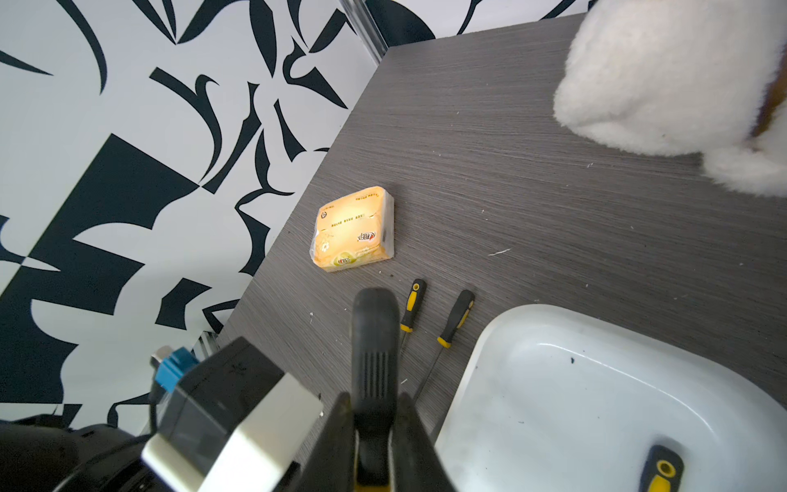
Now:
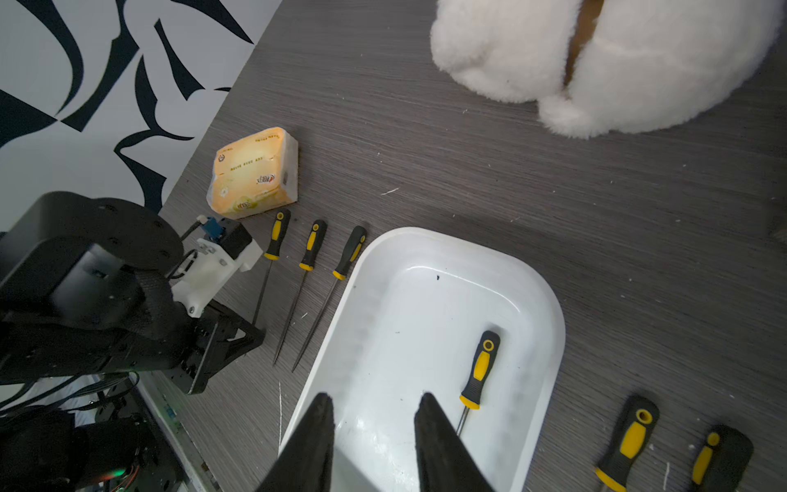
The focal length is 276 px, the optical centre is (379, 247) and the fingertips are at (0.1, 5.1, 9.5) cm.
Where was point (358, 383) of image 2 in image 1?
[472, 478]
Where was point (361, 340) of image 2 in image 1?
[474, 425]
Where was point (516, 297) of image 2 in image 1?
[699, 405]
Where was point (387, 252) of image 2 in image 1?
[511, 331]
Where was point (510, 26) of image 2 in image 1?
[674, 79]
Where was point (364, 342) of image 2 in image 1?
[477, 428]
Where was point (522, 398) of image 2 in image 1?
out of view
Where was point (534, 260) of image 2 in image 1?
[722, 355]
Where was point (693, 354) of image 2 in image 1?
out of view
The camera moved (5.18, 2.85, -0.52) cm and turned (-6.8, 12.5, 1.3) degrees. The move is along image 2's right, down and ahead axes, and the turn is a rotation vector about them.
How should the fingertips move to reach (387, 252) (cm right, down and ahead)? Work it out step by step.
Same point in image 1: (511, 331)
Lens distortion: small
With the camera's turn undone = (511, 331) rotated by (6.8, -12.5, -1.3) degrees = (442, 289)
Disparity in x = 442 - 387 = 55 px
Pixels from centre = 442 - 379 = 63 px
Depth = (focal length × move right - pixels from centre × move ahead) / disparity = (276 × 5.18 - 63 × (-0.52)) / 55 = (1429.68 - (-32.76)) / 55 = 1462.44 / 55 = 26.6 cm
Right of the camera = (x - centre x) × depth / focal length = (387 - 379) × 26.6 / 276 = 0.8 cm
Down from the camera = (y - centre y) × depth / focal length = (252 - 247) × 26.6 / 276 = 0.5 cm
Offset = (right, down, depth) - fingertips = (0.8, 0.5, 26.6) - (0.1, 5.1, 9.5) = (0.7, -4.6, 17.1) cm
Between the fingers? no
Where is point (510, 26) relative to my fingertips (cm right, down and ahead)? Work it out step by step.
Same point in image 1: (674, 79)
Lens distortion: small
With the camera's turn undone = (674, 79) rotated by (6.8, -12.5, -1.3) degrees = (580, 61)
Disparity in x = 580 - 510 = 70 px
Pixels from centre = 580 - 379 = 201 px
Depth = (focal length × move right - pixels from centre × move ahead) / disparity = (276 × 5.18 - 201 × (-0.52)) / 70 = (1429.68 - (-104.52)) / 70 = 1534.2 / 70 = 21.9 cm
Right of the camera ≈ 10.5 cm
Down from the camera ≈ -16.4 cm
Offset = (right, down, depth) - fingertips = (10.5, -16.4, 21.9) - (0.1, 5.1, 9.5) = (10.4, -21.5, 12.4) cm
Between the fingers? no
